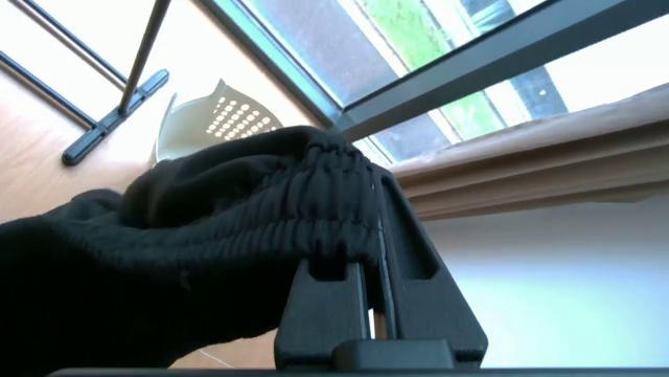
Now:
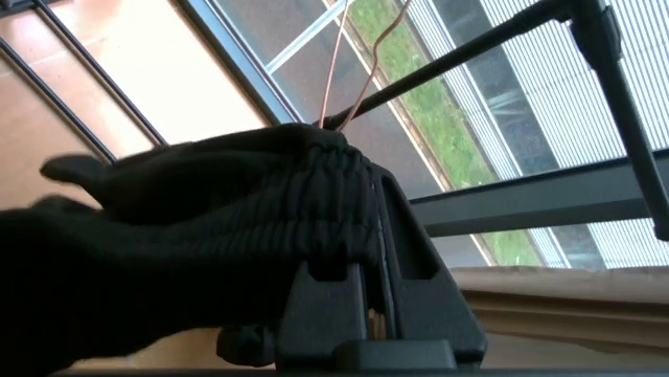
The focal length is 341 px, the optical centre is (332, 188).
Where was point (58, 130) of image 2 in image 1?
out of view
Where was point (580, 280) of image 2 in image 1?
[598, 114]
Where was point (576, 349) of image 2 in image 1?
[595, 207]
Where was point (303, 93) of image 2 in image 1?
out of view
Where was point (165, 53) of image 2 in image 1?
out of view
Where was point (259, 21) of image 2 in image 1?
out of view
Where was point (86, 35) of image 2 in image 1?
out of view
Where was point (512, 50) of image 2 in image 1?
out of view
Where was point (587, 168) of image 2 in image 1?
out of view
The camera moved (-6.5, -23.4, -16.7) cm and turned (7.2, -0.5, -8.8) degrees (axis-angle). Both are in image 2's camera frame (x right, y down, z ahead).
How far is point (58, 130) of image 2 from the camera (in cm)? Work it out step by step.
In image 1: out of view, so can't triangulate
Estimated depth ≈ 97.4 cm
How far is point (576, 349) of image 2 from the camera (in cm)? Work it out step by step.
In image 1: (595, 207)
Lens distortion: small
Without the rotation = (595, 207) rotated by (-7.2, 0.5, 8.8) degrees = (596, 292)
Disparity in y = 292 - 349 = -57 px
Pixels from centre = 292 - 188 = 104 px
Depth = (focal length × move down - pixels from centre × move ahead) / disparity = (341 × (-23.4) - 104 × (-16.7)) / (-57) = (-7979.4 - (-1736.8)) / (-57) = -6242.6 / (-57) = 109.5 cm
